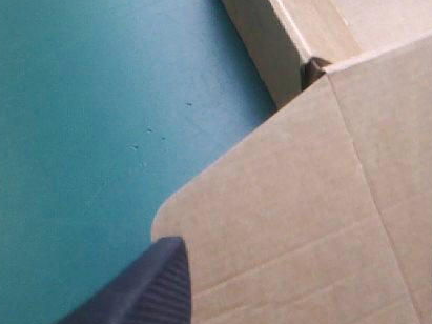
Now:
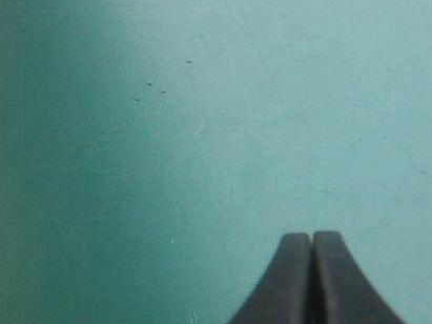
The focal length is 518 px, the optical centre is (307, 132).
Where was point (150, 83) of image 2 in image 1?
[151, 131]
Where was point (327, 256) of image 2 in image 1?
on the gripper
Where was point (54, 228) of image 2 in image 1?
[57, 289]
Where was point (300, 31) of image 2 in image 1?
hidden
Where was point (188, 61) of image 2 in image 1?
[190, 107]
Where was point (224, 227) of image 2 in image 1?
hidden
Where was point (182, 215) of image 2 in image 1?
hidden
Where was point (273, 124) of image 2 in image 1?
hidden
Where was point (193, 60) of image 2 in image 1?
[195, 106]
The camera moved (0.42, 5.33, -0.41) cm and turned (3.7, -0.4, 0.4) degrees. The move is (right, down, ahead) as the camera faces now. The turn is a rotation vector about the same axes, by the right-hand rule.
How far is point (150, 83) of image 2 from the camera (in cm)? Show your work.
Match in image 1: (151, 131)
Lens distortion: small
Corrected for the turn = (151, 131) rotated by (-3.7, 0.4, -0.4) degrees = (155, 166)
Parallax in y = 166 − 83 = 83 px
Pixels from centre = 166 − 132 = 34 px
Depth = (focal length × move down − pixels from centre × move ahead) ÷ parallax = (518 × 5.33 − 34 × (-0.41)) ÷ 83 = (2760.94 − (-13.94)) ÷ 83 = 2774.88 ÷ 83 = 33.4 cm
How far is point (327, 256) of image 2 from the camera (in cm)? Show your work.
Match in image 1: it moves with the camera, so can't triangulate
Depth by eye ≈ 10.2 cm
